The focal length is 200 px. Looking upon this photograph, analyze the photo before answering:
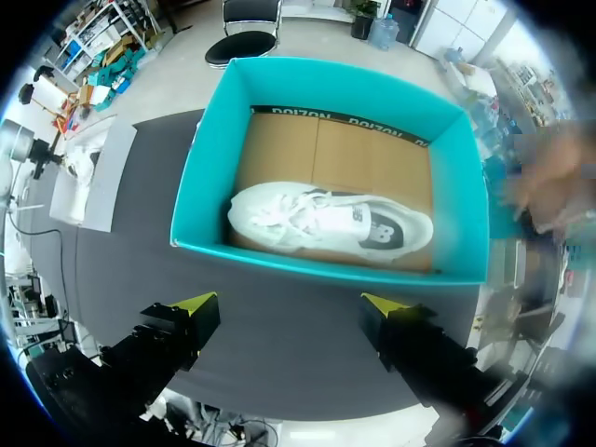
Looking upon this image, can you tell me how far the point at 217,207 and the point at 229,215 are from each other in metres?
0.026

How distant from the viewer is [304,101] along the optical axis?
0.307m

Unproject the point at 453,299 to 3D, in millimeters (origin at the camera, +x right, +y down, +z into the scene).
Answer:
(357, 163, 303)

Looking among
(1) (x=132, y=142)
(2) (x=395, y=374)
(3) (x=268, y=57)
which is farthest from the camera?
(1) (x=132, y=142)

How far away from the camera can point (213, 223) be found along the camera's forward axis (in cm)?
27.9

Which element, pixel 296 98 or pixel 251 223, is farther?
pixel 296 98

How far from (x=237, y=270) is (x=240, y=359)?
18.2 cm

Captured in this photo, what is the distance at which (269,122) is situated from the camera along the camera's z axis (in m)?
0.353

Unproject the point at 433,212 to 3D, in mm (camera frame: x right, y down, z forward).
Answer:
(286, -27, 323)

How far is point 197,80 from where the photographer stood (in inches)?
28.77

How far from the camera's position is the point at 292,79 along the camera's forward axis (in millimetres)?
254

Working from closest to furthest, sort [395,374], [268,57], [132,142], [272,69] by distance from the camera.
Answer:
[268,57], [272,69], [395,374], [132,142]

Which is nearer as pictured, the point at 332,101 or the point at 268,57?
the point at 268,57

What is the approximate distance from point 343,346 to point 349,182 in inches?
11.88

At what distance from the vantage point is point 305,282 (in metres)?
0.322

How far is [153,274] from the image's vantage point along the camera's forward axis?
332mm

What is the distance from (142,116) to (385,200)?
1.212 metres

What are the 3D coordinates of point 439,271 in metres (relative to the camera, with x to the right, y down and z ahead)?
(0.269, 0.083, 0.279)

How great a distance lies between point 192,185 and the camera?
205 millimetres

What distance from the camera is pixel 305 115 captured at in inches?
13.73

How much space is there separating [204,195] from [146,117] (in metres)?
0.995

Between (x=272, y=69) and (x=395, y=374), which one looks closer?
(x=272, y=69)

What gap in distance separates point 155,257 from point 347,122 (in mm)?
481
